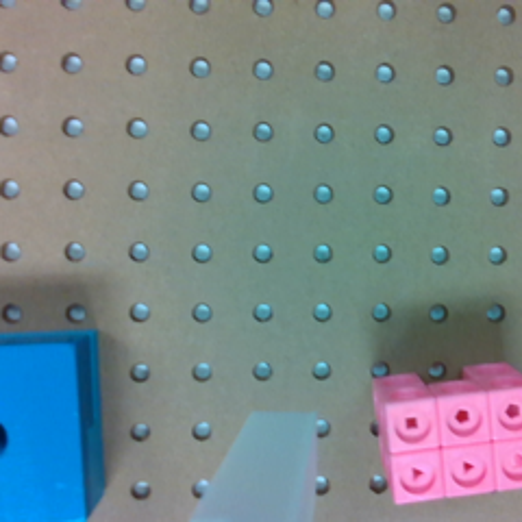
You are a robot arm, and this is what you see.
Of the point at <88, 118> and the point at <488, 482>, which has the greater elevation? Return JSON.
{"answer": "point at <488, 482>"}
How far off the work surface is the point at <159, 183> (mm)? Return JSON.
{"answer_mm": 0}
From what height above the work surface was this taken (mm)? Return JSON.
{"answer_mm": 265}
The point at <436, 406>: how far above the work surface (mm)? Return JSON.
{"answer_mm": 37}
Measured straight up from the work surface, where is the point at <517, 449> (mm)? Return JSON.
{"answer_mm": 36}
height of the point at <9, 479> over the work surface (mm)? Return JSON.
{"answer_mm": 27}
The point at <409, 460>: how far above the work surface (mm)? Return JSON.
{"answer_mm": 37}
